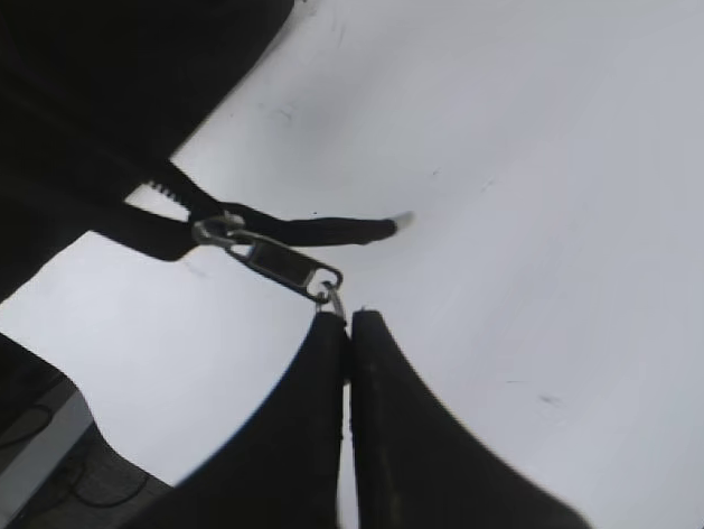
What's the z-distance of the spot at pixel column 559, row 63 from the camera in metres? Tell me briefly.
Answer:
Estimated at 0.316 metres.
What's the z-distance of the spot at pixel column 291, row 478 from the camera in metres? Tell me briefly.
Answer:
Estimated at 0.065 metres.
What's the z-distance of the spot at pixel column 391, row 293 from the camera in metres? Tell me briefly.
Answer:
Estimated at 0.334 metres.
